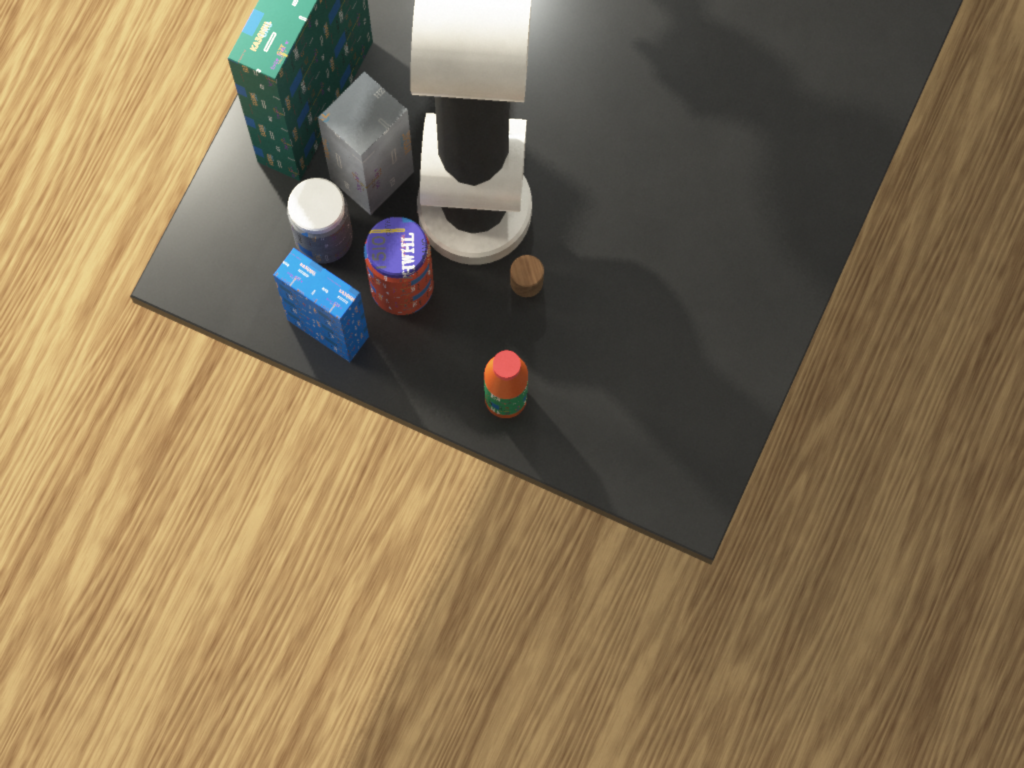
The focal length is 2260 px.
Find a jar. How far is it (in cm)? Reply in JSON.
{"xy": [399, 265], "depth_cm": 246.5}
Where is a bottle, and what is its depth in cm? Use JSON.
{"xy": [506, 385], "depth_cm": 246.3}
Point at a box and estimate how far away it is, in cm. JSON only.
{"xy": [367, 142], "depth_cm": 245.2}
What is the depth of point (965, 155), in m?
3.546
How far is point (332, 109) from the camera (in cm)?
246.1
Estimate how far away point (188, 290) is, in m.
2.614
